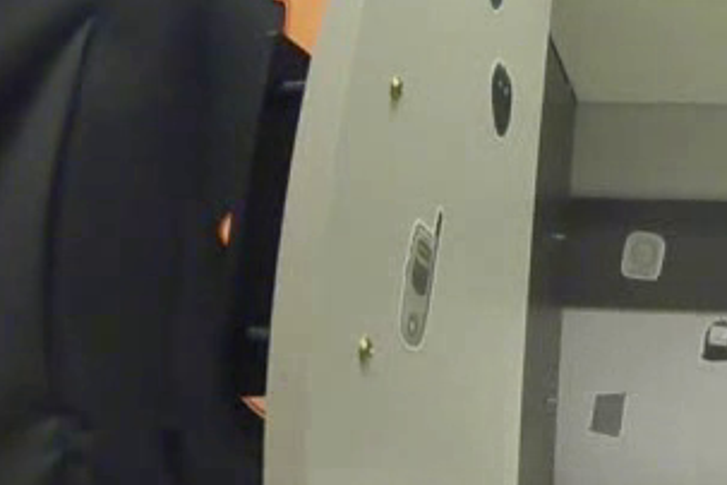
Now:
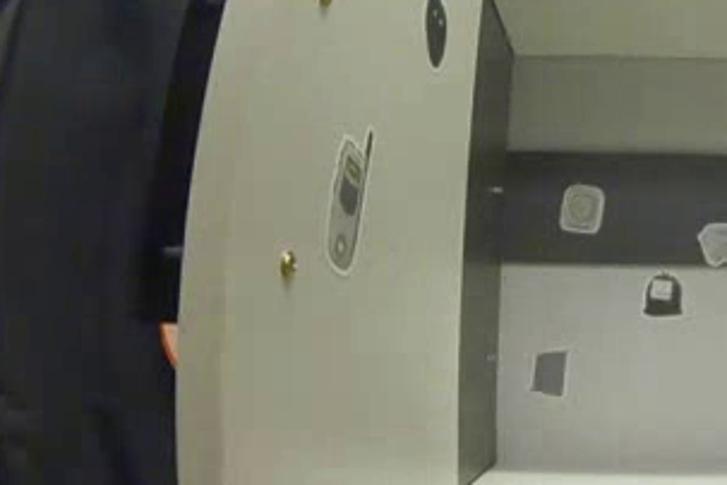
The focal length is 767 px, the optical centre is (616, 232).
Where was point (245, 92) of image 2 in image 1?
[324, 188]
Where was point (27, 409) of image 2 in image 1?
[90, 430]
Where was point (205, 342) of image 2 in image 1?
[289, 420]
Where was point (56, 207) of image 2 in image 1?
[124, 236]
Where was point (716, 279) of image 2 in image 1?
out of view
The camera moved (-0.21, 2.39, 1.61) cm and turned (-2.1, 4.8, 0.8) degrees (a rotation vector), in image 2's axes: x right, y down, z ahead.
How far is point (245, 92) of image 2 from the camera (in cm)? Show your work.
In image 1: (324, 188)
Lens distortion: too large to triangulate
Depth ≈ 20.1 cm
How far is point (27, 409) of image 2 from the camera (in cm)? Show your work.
In image 1: (90, 430)
Lens distortion: too large to triangulate
Depth ≈ 84.3 cm
